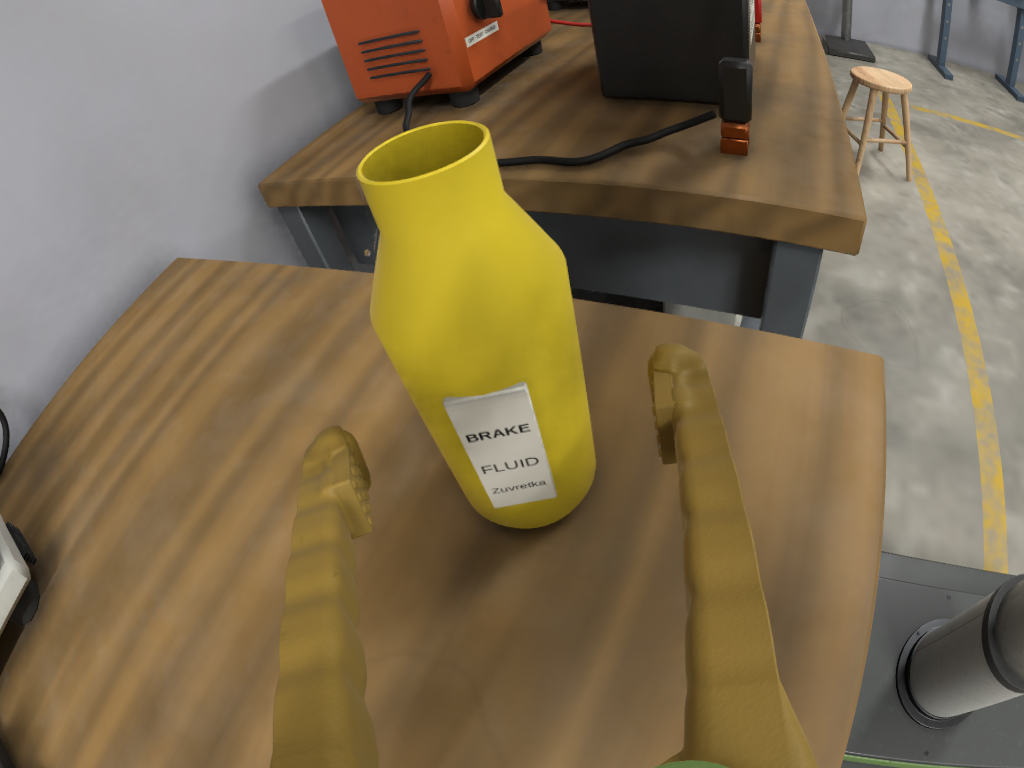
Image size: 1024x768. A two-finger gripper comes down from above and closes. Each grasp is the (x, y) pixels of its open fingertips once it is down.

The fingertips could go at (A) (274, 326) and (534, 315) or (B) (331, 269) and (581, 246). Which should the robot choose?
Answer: B

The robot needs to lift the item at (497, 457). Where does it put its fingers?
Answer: [[343, 293], [571, 217]]

